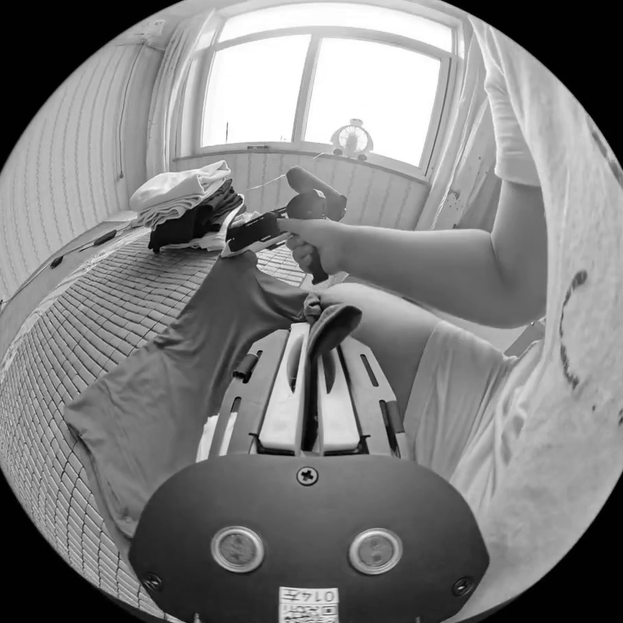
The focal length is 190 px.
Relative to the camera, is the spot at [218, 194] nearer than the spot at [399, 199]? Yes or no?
Yes
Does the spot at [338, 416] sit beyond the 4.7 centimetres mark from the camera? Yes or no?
Yes
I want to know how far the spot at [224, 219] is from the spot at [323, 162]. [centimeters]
94.3
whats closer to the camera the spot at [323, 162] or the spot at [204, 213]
spot at [204, 213]
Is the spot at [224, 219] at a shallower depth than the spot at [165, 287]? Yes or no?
No
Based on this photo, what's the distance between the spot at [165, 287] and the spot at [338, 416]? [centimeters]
64.3
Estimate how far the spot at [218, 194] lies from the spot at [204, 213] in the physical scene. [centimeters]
13.4
